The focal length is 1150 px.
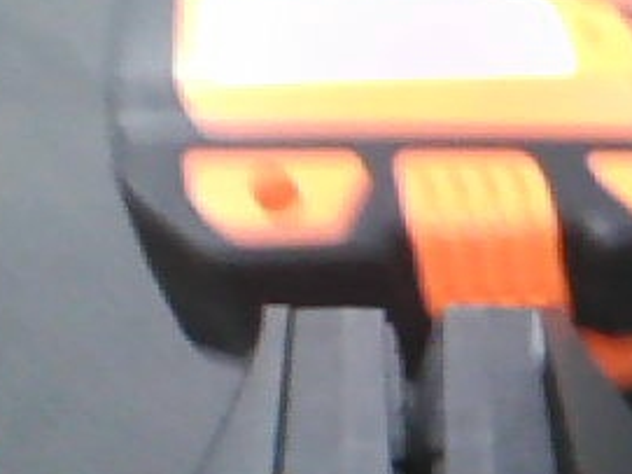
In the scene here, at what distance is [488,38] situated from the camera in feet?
0.61

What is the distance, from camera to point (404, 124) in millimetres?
176

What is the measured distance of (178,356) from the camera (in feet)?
1.29

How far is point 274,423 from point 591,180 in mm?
90

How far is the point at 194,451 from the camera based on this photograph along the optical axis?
1.198 feet

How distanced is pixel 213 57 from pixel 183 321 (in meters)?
0.04

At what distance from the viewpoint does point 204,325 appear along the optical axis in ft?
0.58

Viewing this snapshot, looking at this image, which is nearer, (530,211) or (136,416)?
(530,211)

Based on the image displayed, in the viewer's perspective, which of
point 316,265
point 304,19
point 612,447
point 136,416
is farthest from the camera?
point 136,416

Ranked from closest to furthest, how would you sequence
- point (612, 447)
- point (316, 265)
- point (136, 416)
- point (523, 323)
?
point (612, 447)
point (523, 323)
point (316, 265)
point (136, 416)

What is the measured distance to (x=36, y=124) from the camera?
50.1 centimetres

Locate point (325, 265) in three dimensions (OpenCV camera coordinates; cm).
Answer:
(0.1, 0.4, 16.8)

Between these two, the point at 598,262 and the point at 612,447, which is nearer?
the point at 612,447

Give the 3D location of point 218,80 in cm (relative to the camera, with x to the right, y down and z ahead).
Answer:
(-1.5, -2.4, 17.8)

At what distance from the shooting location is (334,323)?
114mm

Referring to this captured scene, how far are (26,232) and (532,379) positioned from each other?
0.37 metres

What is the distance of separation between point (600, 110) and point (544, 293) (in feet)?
0.10

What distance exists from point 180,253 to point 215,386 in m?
0.22

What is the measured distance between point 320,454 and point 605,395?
26 millimetres

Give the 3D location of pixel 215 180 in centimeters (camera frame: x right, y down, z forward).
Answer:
(-1.5, -0.8, 17.0)

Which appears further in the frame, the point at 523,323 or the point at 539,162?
the point at 539,162

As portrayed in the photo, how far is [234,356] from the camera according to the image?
0.585 ft

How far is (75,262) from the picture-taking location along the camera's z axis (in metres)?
0.43
